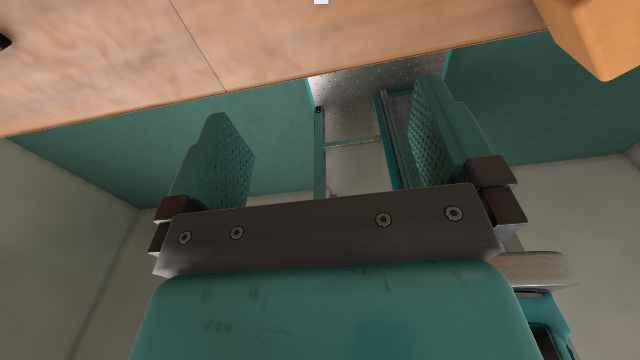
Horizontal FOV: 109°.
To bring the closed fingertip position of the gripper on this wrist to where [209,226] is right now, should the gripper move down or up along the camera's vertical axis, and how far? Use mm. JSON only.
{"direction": "down", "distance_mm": 46}

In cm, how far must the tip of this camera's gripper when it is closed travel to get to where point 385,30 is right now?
15.1

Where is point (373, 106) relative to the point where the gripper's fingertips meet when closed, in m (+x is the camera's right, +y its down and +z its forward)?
(0.238, -0.296, 0.899)

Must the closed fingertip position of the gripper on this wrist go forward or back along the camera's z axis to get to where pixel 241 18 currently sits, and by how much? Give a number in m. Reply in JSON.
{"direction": "forward", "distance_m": 0.078}

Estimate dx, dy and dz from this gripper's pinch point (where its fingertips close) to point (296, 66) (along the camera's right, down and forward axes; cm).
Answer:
(-2.6, -8.8, 11.5)

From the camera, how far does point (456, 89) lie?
1118 mm

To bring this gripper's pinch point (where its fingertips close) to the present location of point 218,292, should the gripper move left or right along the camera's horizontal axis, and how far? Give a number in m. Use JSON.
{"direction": "left", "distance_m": 0.027}

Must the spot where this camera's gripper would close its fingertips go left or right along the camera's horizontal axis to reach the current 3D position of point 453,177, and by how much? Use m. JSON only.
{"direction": "right", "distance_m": 0.046}

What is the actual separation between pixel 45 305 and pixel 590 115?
3.406 metres

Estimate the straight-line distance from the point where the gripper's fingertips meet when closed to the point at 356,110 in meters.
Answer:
0.973

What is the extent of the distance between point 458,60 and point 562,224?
1212mm

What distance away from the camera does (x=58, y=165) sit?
158.3 cm

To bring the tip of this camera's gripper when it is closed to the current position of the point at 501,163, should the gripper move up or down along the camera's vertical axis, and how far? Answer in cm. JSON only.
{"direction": "down", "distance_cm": 2.6}

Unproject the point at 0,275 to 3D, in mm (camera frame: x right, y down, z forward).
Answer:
(-1782, 533, 1284)

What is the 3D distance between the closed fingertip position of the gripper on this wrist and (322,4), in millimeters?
138

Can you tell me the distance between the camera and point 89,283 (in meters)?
1.686

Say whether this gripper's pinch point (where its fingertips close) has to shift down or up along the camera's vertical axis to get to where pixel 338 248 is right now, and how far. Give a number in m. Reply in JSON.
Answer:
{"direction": "down", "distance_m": 0.050}

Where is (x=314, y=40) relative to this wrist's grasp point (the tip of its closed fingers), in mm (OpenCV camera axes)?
(-6, -103, 94)

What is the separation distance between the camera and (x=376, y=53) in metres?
0.232

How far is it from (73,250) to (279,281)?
7.770 ft
